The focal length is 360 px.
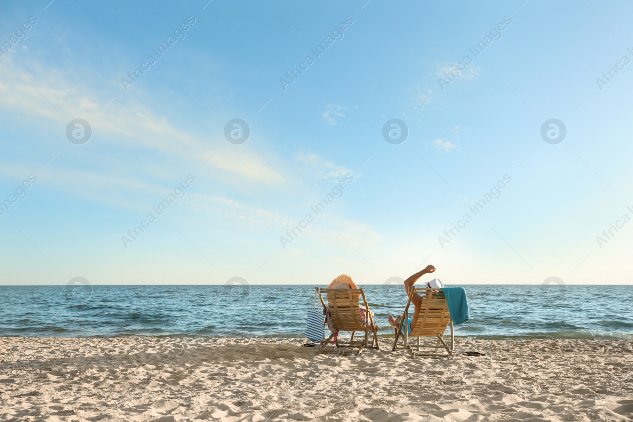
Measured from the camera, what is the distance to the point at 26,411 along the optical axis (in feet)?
10.6

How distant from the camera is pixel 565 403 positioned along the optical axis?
321cm

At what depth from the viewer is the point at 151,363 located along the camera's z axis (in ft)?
17.5

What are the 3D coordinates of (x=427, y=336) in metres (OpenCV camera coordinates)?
(1.93, 2.19, 6.30)

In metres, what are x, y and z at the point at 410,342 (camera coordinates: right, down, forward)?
(2.07, 2.91, 7.96)

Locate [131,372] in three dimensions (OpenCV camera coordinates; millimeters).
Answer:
(-2448, 2132, 4766)

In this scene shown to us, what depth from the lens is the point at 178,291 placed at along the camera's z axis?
155 feet

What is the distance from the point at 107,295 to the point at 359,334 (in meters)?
33.3

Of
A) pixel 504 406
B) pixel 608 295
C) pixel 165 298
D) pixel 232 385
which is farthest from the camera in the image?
pixel 608 295

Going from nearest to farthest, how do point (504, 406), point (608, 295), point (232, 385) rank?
point (504, 406), point (232, 385), point (608, 295)

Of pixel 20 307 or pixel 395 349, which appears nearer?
pixel 395 349

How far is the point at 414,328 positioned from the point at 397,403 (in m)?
3.01

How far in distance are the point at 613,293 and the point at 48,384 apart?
5414 cm

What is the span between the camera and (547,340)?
330 inches

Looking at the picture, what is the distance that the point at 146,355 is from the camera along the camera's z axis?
19.4 feet

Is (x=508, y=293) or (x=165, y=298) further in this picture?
(x=508, y=293)

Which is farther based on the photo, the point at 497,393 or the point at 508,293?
the point at 508,293

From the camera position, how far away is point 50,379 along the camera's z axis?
445cm

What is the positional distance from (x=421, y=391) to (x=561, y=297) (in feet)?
118

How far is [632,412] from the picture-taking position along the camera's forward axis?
286cm

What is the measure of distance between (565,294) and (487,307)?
27474 millimetres

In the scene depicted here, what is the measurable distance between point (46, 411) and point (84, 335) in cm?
767

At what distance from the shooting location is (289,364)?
5.39 meters
